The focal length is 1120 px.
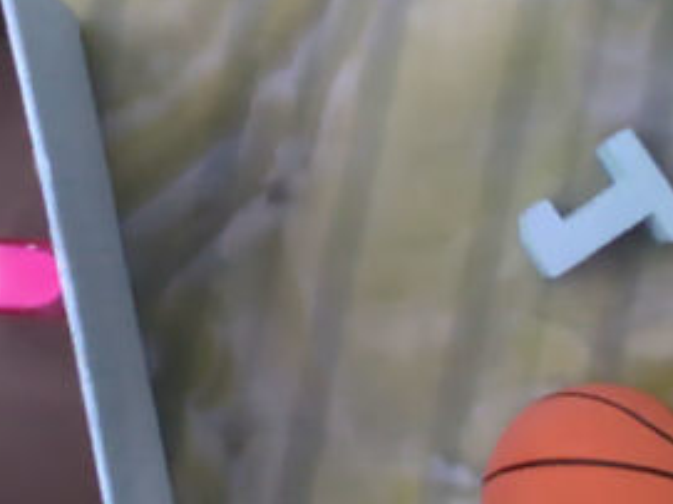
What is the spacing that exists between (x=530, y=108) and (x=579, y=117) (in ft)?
0.047

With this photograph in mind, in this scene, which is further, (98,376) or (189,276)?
(189,276)

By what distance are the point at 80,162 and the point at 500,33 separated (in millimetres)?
122

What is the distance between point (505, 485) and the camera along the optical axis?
27.3 centimetres

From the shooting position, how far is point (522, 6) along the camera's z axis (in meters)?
0.317

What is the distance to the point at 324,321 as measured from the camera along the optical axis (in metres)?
0.317

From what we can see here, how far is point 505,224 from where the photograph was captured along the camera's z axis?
317 mm

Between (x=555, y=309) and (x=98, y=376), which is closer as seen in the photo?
(x=98, y=376)

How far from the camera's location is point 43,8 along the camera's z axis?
0.277 metres

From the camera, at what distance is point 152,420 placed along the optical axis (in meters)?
0.306

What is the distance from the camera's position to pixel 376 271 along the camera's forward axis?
31.7 cm

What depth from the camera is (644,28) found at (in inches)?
12.47

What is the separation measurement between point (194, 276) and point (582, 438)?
0.118m

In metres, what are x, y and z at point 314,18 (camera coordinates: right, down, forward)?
(-0.006, -0.066, 0.318)

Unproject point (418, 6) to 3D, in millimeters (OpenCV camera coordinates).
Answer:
(23, -69, 318)

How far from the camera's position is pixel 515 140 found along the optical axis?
0.317m

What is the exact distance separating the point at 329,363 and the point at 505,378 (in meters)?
0.050

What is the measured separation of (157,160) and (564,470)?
14.1 cm

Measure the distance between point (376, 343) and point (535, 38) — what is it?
97mm

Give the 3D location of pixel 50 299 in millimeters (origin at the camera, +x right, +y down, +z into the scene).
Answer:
(-70, 12, 279)

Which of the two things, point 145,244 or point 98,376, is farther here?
point 145,244
